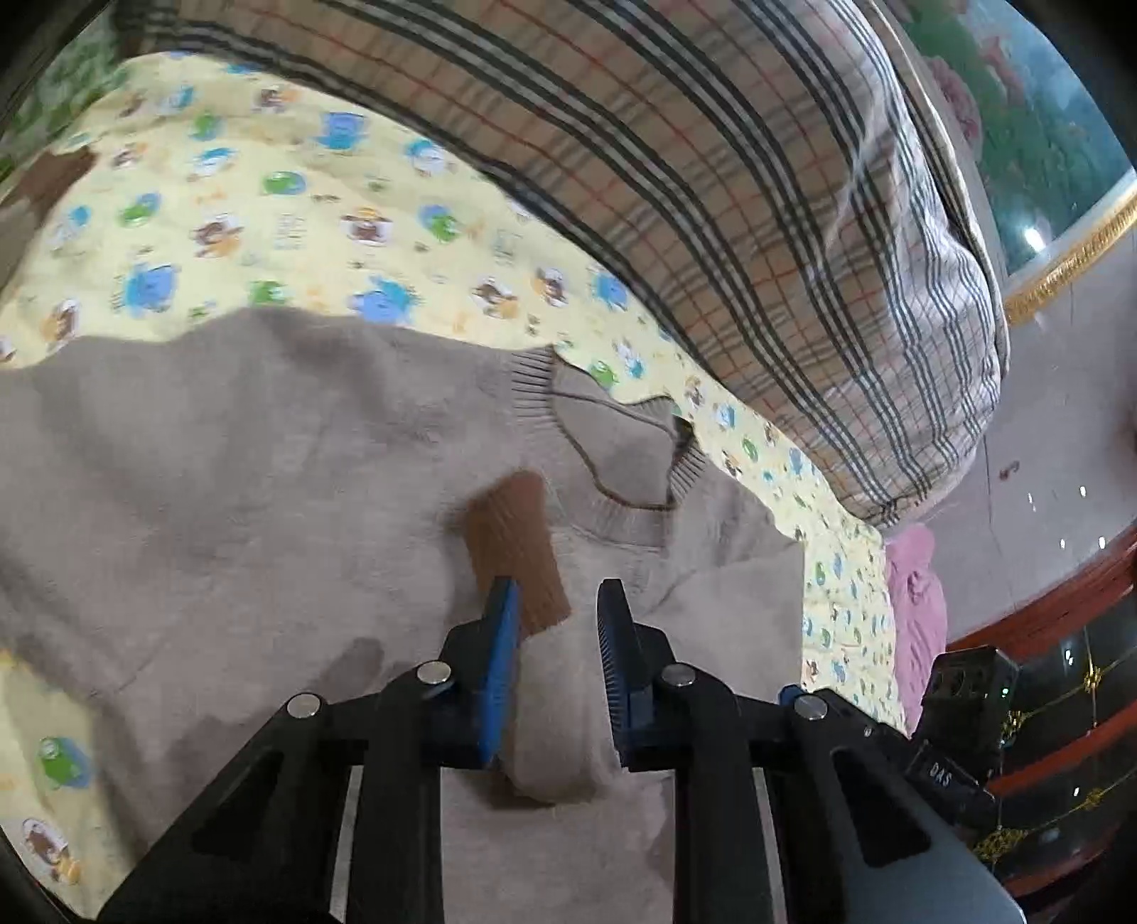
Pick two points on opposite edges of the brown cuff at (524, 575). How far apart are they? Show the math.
Actual size ≈ 6.8 cm
Edge pixels: (493, 484), (544, 630)
Size in the image = √((544 - 493)² + (630 - 484)²) = 155 px
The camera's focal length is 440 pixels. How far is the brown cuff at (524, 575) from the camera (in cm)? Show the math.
Depth = focal length × actual size / size in the image = 440 × 6.8 / 155 = 19.3 cm
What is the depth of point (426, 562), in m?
0.183
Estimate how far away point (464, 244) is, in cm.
24.8
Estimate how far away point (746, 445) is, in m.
0.423
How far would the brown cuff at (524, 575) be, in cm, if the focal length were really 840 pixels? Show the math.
Depth = focal length × actual size / size in the image = 840 × 6.8 / 155 = 36.9 cm
